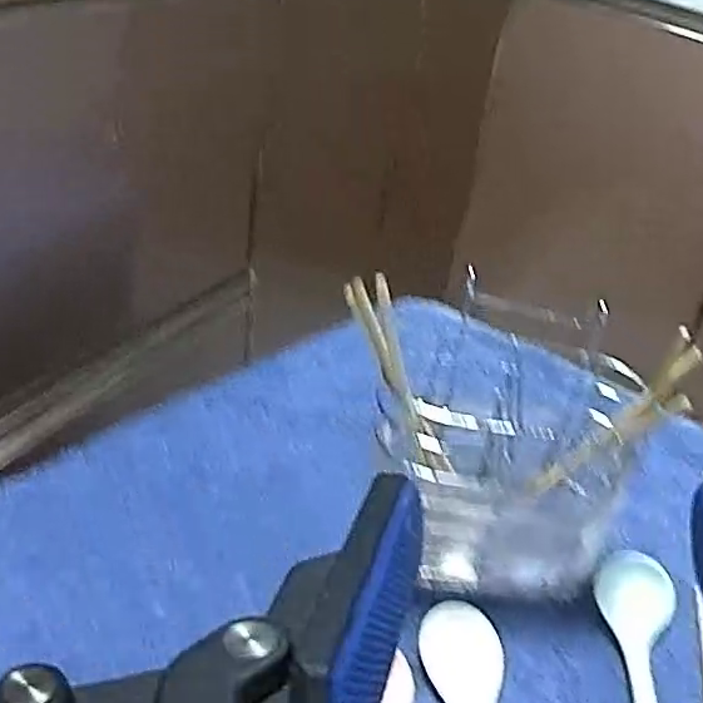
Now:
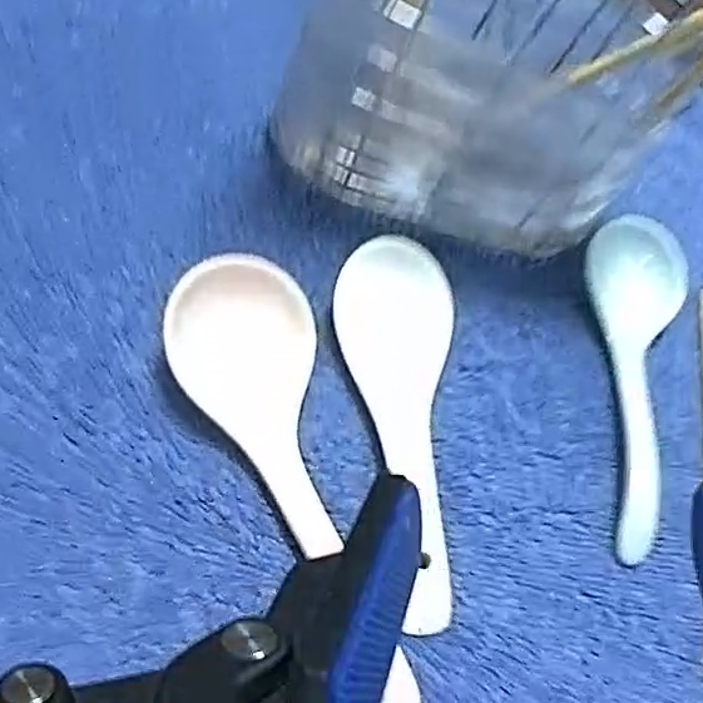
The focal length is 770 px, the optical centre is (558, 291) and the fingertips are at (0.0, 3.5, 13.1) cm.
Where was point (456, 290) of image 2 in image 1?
[503, 630]
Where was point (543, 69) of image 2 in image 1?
[530, 482]
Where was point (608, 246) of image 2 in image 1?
[610, 579]
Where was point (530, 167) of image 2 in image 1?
[538, 544]
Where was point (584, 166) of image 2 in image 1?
[572, 536]
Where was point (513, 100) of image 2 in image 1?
[513, 508]
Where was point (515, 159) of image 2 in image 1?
[527, 540]
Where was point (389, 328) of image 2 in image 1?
[459, 662]
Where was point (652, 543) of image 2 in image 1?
out of view
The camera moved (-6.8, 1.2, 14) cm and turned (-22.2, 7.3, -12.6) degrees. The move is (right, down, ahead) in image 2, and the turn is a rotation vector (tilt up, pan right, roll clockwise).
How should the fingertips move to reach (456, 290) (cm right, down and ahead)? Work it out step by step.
In image 1: (503, 630)
Lens distortion: too large to triangulate
Depth ~ 30.1 cm
Right of the camera = (x - centre x) * depth / focal length = (456 - 558) * 30.1 / 770 = -4.0 cm
Down from the camera = (y - centre y) * depth / focal length = (290 - 291) * 30.1 / 770 = 0.0 cm
From the fingertips = (right, down, depth) - fingertips = (-4.0, 0.0, 30.1) - (0.0, 3.5, 13.1) = (-4.0, -3.5, 17.0) cm
Between the fingers? no
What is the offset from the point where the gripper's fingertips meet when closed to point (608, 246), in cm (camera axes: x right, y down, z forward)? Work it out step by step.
In image 1: (610, 579)
Lens distortion: large, but it has little effect on this depth
Without the rotation = (610, 579) rotated by (22.2, -7.3, 12.6) degrees = (483, 264)
Shift in x = 483 - 608 = -125 px
Pixels from centre = 483 - 558 = -75 px
Depth = (focal length * move right - pixels from centre * move ahead) / shift = (770 * (-6.8) - (-75) * 14) / (-125) = (-5236 - (-1050)) / (-125) = -4186 / (-125) = 33.5 cm
Right of the camera = (x - centre x) * depth / focal length = (608 - 558) * 33.5 / 770 = 2.2 cm
Down from the camera = (y - centre y) * depth / focal length = (246 - 291) * 33.5 / 770 = -2.0 cm
From the fingertips = (right, down, depth) - fingertips = (2.2, -2.0, 33.5) - (0.0, 3.5, 13.1) = (2.2, -5.5, 20.4) cm
Between the fingers? no
